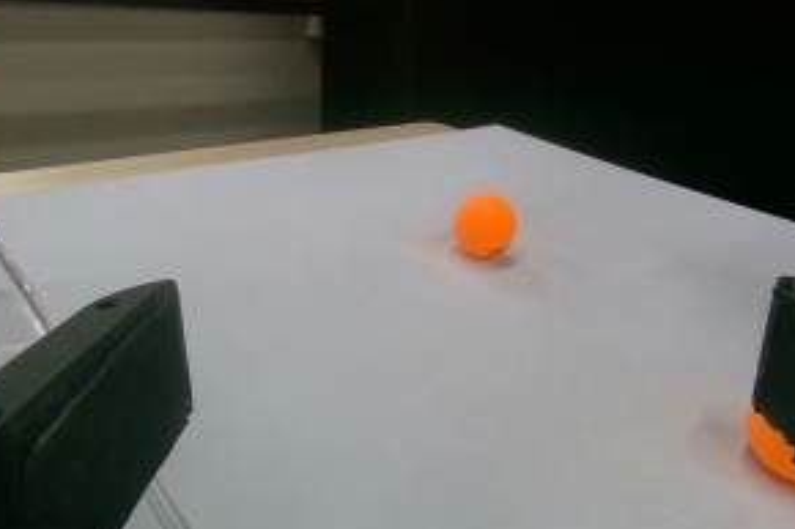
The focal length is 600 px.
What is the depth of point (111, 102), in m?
1.48
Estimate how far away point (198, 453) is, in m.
0.21
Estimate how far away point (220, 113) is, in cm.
170.9
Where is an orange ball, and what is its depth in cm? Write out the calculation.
Location: (481, 223)
Opposite edges: (461, 248), (506, 203)
Apparent span = sqrt((506 - 461)^2 + (248 - 203)^2) = 64 px
Physical span ≈ 3.9 cm
Distance from the camera = focal length * physical span / apparent span = 600 * 3.9 / 64 = 36.6 cm
